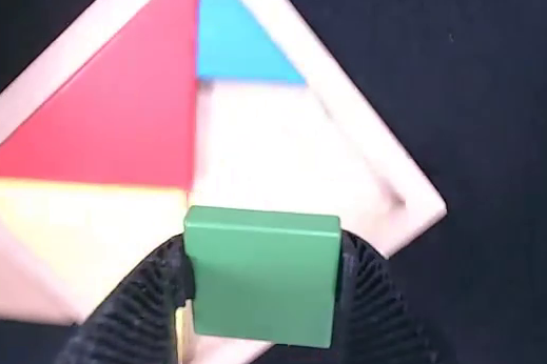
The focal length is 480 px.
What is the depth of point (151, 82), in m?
0.15
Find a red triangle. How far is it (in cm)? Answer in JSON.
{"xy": [124, 108], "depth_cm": 15.4}
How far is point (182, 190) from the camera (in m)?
0.16
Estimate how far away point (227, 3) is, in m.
0.15
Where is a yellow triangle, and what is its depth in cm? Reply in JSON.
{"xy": [72, 235], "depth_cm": 16.3}
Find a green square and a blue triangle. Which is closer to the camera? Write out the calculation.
Green square: pixel (261, 282), depth ≈ 12.3 cm
Blue triangle: pixel (235, 40), depth ≈ 15.0 cm
Compare the depths: 12.3 < 15.0
Answer: green square
